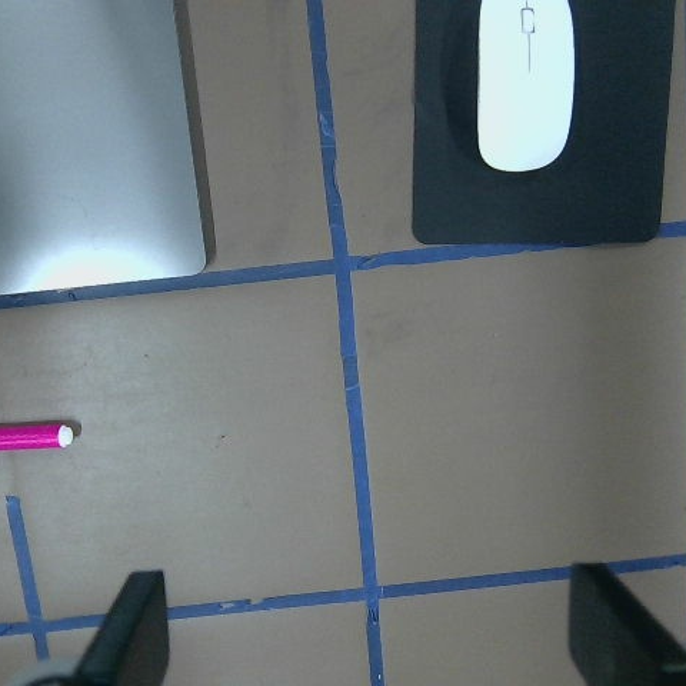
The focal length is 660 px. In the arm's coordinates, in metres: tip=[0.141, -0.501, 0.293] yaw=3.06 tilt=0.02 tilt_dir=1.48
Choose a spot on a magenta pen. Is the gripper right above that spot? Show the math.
Magenta pen: at (36, 436)
Going straight down, the gripper lands at: (333, 378)
Gap right in the image ≈ -0.201 m
Gap up in the image ≈ -0.033 m
Image right, in the arm's axes = (cos(yaw), sin(yaw)) = (cos(3.06), sin(3.06)) = (-0.997, 0.082)
Image up, in the arm's axes = (-sin(yaw), cos(yaw)) = (-0.082, -0.997)
Move = gap right × image right + gap up × image up = -0.201 × (-0.997, 0.082) + (-0.033) × (-0.082, -0.997) = (0.203, 0.016) m
Goal = tip + move = (0.141, -0.501) + (0.203, 0.016) = (0.344, -0.485) m
Length of the move = √(0.203² + 0.016²) = 0.204 m
Lined up (within 0.02 m)? 0.204 ≥ 0.02, so no
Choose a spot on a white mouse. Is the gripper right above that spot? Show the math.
White mouse: at (526, 89)
Going straight down, the gripper lands at: (333, 378)
Gap right in the image ≈ 0.122 m
Gap up in the image ≈ 0.184 m
Image right, in the arm's axes = (cos(yaw), sin(yaw)) = (cos(3.06), sin(3.06)) = (-0.997, 0.082)
Image up, in the arm's axes = (-sin(yaw), cos(yaw)) = (-0.082, -0.997)
Move = gap right × image right + gap up × image up = 0.122 × (-0.997, 0.082) + 0.184 × (-0.082, -0.997) = (-0.137, -0.173) m
Goal = tip + move = (0.141, -0.501) + (-0.137, -0.173) = (0.004, -0.674) m
Length of the move = √((-0.137)² + (-0.173)²) = 0.221 m
Lined up (within 0.02 m)? 0.221 ≥ 0.02, so no
